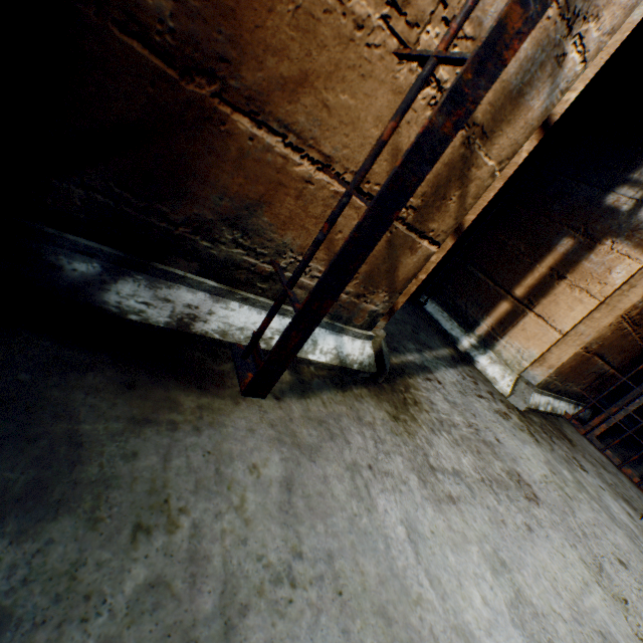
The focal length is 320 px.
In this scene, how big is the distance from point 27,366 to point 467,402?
200 centimetres

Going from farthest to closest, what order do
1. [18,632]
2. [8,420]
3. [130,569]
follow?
[8,420] > [130,569] > [18,632]

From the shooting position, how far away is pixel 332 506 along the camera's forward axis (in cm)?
80

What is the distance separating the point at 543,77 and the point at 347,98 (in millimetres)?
628

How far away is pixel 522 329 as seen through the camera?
2631 mm

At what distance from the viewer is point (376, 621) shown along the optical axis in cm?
64

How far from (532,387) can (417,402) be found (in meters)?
1.56

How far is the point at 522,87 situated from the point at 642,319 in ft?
8.38

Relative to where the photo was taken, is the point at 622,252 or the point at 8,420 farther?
the point at 622,252

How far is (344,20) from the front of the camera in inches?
27.4

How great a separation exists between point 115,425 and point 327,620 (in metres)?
0.55

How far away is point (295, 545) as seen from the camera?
0.67m

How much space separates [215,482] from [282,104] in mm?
861

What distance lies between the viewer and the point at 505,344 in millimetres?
2703

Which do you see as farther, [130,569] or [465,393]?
[465,393]

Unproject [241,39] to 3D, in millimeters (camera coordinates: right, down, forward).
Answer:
(-163, -576, 657)

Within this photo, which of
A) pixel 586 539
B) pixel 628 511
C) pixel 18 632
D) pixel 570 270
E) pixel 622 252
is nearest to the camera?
pixel 18 632

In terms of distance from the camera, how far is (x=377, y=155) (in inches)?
29.0

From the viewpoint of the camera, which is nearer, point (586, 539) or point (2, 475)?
point (2, 475)

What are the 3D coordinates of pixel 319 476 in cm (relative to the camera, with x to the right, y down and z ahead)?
(0, 41, 85)

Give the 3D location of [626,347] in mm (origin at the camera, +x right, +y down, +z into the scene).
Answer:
(2632, 221, 2775)

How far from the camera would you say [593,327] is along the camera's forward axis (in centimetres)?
233

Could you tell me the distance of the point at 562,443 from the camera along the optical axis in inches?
95.0
